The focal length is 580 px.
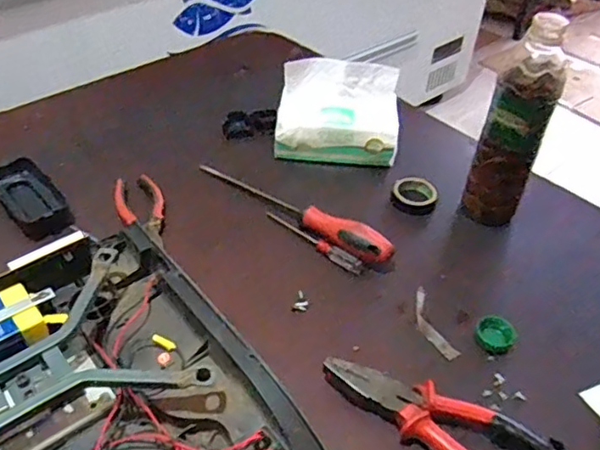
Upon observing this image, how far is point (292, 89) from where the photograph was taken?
698 mm

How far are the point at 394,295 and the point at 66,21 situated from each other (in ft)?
4.005

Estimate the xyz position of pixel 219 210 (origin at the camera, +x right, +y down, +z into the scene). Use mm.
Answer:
(-88, -15, 634)

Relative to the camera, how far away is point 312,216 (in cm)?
60.0

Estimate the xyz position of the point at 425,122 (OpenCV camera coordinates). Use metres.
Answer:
(0.174, -0.142, 0.814)

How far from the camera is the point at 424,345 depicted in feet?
1.710

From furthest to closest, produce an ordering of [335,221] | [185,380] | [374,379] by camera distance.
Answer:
[335,221], [374,379], [185,380]

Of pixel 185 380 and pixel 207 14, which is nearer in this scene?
pixel 185 380

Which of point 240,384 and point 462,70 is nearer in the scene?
point 240,384

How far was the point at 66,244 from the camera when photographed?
505 mm

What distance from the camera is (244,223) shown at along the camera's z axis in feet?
2.032

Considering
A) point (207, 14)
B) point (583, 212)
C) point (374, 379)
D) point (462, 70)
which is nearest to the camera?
point (374, 379)

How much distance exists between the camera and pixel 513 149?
1.858ft

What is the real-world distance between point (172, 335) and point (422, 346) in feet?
0.720

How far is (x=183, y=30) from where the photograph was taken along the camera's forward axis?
134.8 centimetres

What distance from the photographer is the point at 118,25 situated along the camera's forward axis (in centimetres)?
141.2

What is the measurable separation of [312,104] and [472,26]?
162.7 cm

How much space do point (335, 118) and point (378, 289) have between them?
0.736 ft

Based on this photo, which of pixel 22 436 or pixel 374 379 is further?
pixel 374 379

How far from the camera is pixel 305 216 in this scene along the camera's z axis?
60.3 centimetres

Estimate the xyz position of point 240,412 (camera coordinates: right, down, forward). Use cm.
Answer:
(-4.2, 13.4, 41.6)

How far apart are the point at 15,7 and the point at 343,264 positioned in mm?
1201

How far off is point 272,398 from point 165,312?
0.123 m
